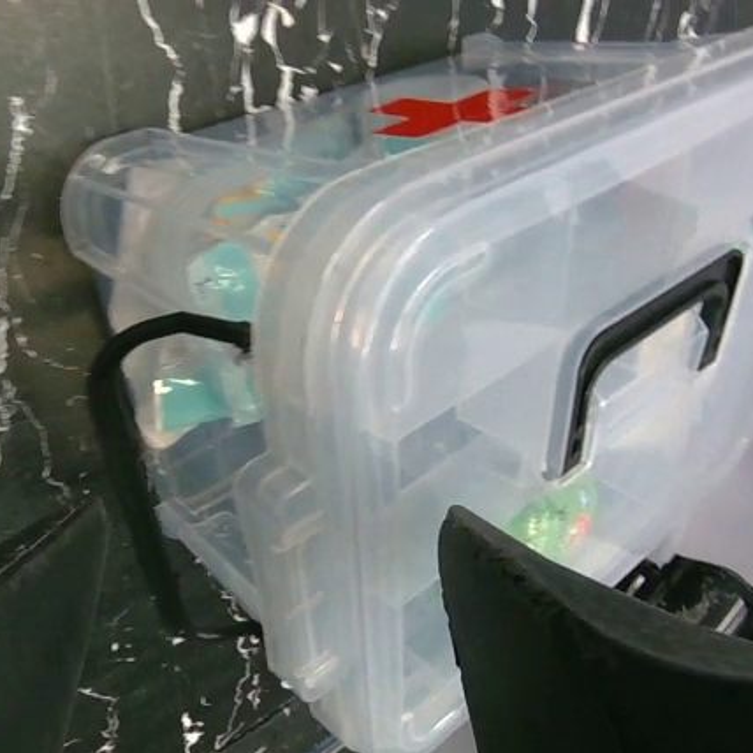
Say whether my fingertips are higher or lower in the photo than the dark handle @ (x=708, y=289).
Lower
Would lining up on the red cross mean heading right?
Yes
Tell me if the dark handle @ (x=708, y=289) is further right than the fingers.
Yes
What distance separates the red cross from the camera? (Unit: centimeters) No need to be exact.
21 centimetres
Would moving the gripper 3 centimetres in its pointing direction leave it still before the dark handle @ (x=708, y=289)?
Yes
